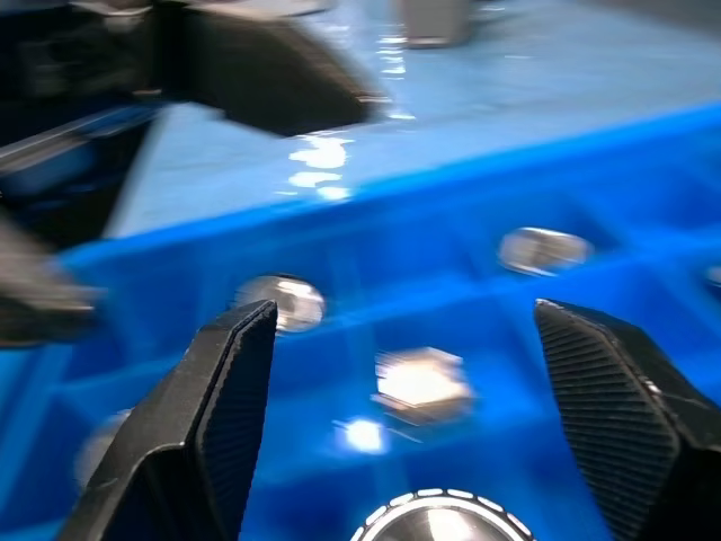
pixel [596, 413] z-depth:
77 millimeters
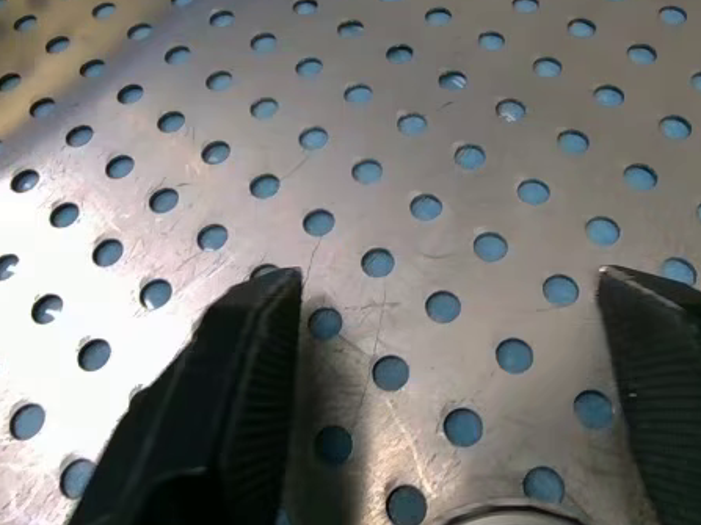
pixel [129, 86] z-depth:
142 millimeters
